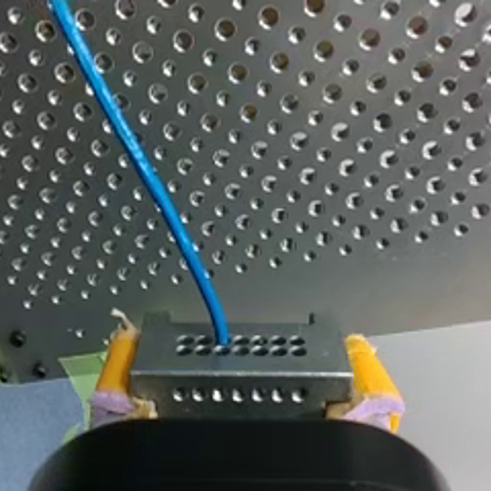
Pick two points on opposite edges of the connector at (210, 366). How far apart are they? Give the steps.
Physical span ~ 4.0 cm
Edge pixels: (134, 365), (351, 368)
Span in the image = sqrt((351 - 134)**2 + (368 - 365)**2) = 217 px
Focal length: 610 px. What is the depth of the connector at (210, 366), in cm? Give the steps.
Depth = focal length * physical span / span in the image = 610 * 4.0 / 217 = 11.2 cm
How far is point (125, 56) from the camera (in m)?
0.29
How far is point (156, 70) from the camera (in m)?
0.29
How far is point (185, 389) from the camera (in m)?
0.11
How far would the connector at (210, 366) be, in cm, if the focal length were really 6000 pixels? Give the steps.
Depth = focal length * physical span / span in the image = 6000 * 4.0 / 217 = 110.6 cm
